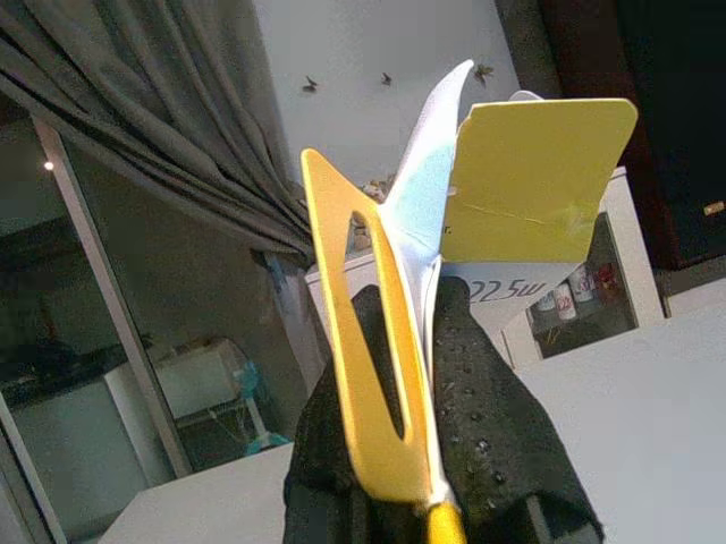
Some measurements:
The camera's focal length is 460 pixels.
| pixel (535, 261) distance from lens | 12.7 centimeters. |
| pixel (672, 474) range from camera | 33.9 centimeters. |
| depth to pixel (64, 117) | 115.2 centimeters. |
